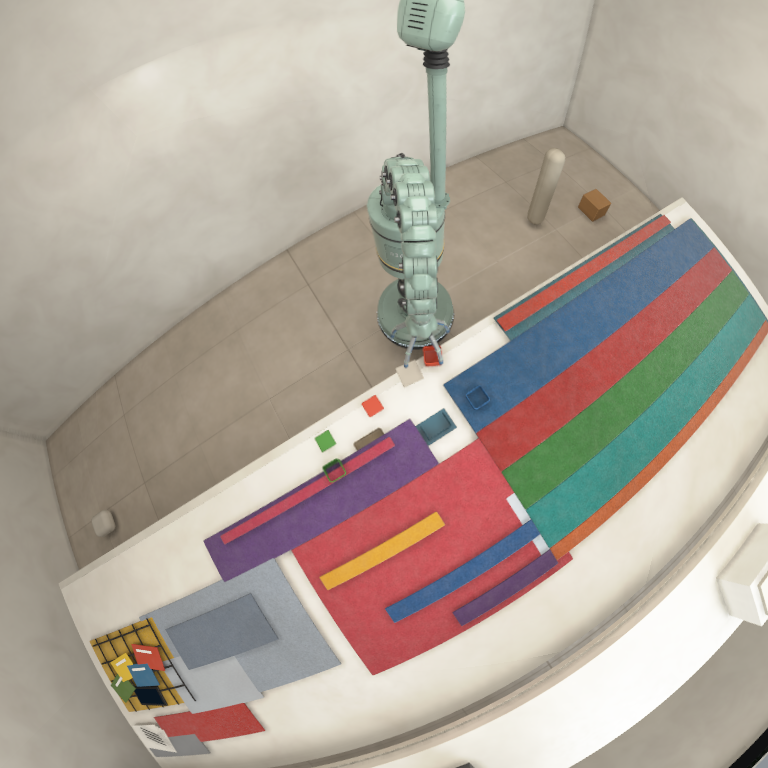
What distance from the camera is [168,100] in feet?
3.804

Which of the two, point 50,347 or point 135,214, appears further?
point 50,347

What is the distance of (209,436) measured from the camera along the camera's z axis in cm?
226.1

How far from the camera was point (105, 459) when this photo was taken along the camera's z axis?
2316 millimetres

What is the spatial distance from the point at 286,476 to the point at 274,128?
1839 millimetres

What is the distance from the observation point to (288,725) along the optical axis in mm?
1046

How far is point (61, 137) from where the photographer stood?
93.5 centimetres

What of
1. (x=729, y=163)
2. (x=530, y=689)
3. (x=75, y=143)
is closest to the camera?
(x=530, y=689)

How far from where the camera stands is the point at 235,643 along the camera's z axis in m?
1.154

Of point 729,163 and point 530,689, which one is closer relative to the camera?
point 530,689

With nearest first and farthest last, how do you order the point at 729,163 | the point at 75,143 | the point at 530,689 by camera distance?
the point at 530,689 < the point at 75,143 < the point at 729,163

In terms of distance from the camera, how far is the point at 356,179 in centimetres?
234.1

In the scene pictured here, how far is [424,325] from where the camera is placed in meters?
1.048

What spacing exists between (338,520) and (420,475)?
34.3 cm

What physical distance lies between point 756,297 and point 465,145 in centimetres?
241.7

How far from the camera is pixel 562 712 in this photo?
2.473 ft

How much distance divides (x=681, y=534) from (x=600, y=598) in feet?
1.487

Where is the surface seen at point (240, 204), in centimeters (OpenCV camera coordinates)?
(-90.6, -113.3, 200.1)

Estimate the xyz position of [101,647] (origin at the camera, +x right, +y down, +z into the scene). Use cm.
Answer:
(-151.2, 141.1, 117.4)

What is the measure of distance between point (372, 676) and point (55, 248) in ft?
8.595

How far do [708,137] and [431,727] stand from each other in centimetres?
448.1

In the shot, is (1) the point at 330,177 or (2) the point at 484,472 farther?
(1) the point at 330,177

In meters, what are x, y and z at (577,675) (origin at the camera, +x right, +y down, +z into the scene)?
(0.619, 0.932, 0.791)
